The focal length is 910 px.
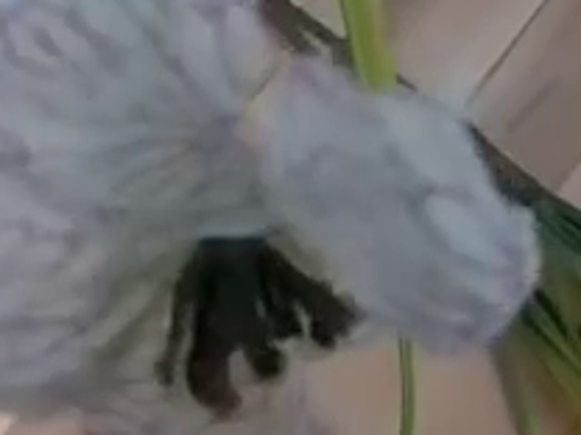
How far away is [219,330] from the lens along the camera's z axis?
9.2cm

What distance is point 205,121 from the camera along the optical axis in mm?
88

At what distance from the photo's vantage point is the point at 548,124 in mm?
310

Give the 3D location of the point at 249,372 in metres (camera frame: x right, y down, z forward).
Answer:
(-0.004, 0.016, 0.093)

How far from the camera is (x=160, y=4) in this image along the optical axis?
87mm

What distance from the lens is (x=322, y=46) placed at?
0.311 metres

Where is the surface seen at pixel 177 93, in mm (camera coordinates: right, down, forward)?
(-11, -11, 88)

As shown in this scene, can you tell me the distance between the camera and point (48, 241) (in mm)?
89

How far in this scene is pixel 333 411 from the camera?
0.883ft

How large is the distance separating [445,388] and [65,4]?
21.1 cm

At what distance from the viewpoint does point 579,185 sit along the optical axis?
303mm

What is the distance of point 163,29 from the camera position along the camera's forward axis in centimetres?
8.7

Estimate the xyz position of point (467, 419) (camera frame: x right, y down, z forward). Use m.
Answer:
(0.055, 0.062, 0.271)
